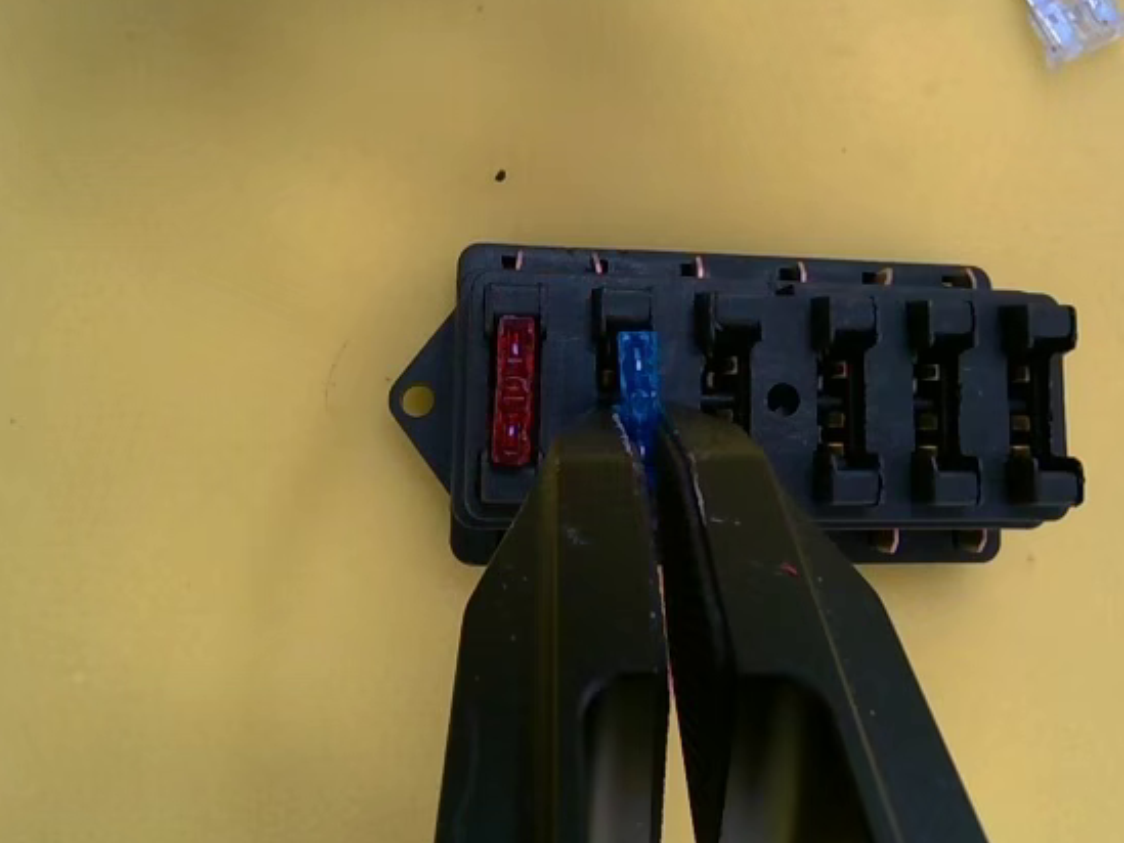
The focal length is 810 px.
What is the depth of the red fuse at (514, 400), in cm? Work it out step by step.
Physical size ≈ 2.0 cm
Opposite edges: (512, 467), (518, 316)
Size in pixels = √((518 - 512)² + (467 - 316)²) = 151 px
Distance from the camera = focal length × physical size / size in pixels = 810 × 2.0 / 151 = 10.7 cm
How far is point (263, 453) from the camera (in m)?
0.128
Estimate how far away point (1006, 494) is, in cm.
11.6
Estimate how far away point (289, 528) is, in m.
0.128
